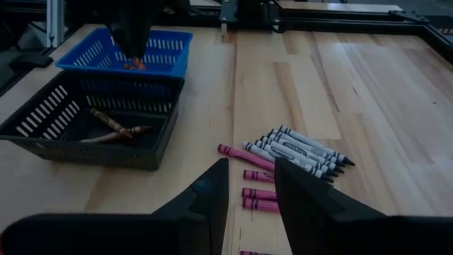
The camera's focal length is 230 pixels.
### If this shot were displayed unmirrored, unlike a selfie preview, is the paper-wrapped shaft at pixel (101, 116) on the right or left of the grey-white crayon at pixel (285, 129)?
Left.

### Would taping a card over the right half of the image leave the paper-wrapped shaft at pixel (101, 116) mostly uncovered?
Yes.

